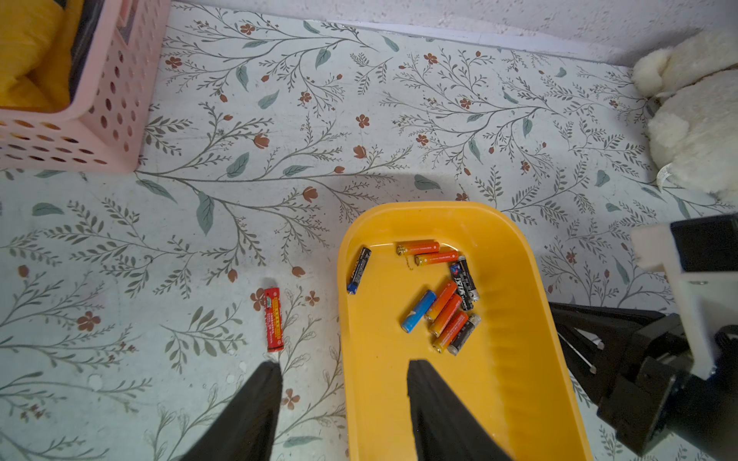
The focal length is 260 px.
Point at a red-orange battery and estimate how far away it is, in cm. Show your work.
Location: (459, 319)
Endpoints: (436, 350), (465, 312)
Span in pixels = sqrt((465 - 436)^2 + (350 - 312)^2) = 48 px
Physical span: about 4.4 cm
Distance = focal length * physical span / span in pixels = 260 * 4.4 / 48 = 23.8 cm
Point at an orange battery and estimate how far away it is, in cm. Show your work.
Location: (449, 289)
Endpoints: (427, 319), (454, 282)
Span in pixels = sqrt((454 - 427)^2 + (319 - 282)^2) = 46 px
Physical span: about 4.4 cm
Distance = focal length * physical span / span in pixels = 260 * 4.4 / 46 = 24.9 cm
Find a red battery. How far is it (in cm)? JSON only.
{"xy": [275, 343], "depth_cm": 20.8}
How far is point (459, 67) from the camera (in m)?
0.348
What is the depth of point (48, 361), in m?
0.190
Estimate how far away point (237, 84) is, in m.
0.281
